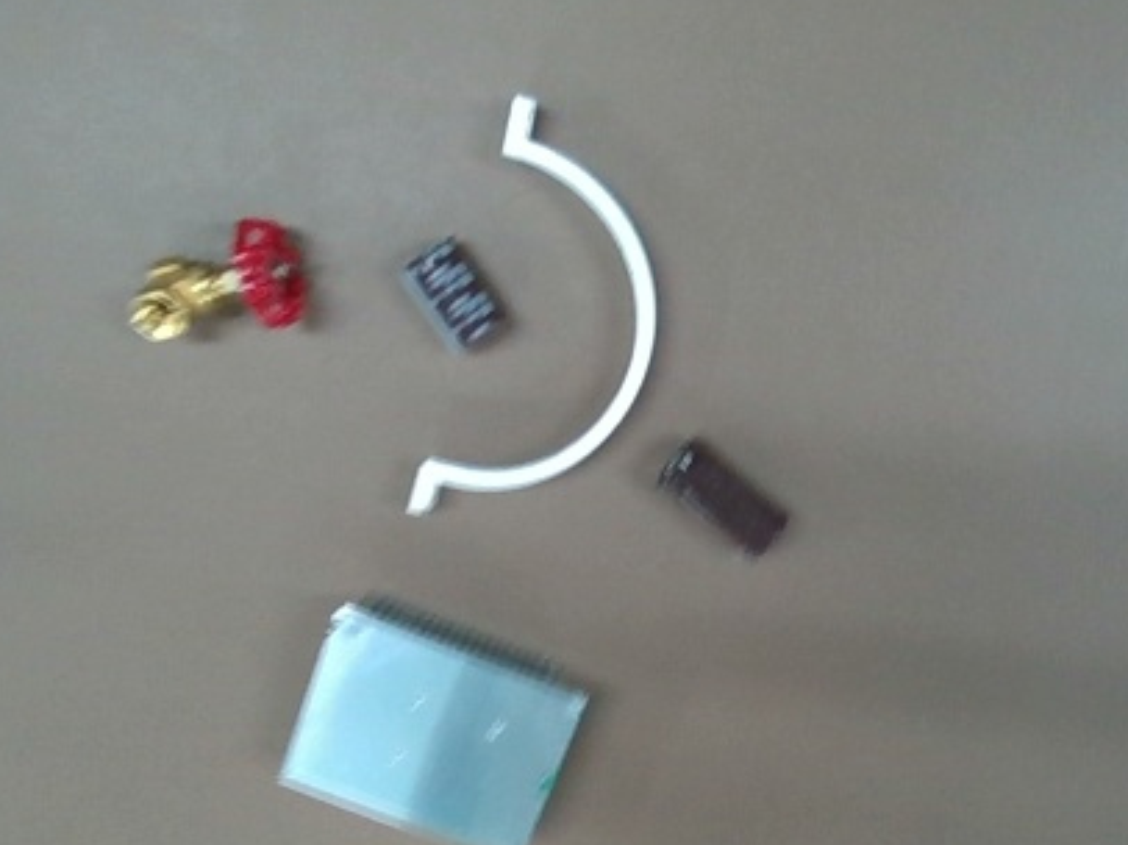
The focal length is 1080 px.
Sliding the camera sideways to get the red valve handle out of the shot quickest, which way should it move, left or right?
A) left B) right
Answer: B) right
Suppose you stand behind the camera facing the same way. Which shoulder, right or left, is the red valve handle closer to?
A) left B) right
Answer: A) left
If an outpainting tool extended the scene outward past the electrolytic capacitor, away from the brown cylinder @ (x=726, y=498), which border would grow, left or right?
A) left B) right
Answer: A) left
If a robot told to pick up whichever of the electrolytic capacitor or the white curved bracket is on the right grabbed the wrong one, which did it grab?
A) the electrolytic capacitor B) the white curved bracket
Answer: A) the electrolytic capacitor
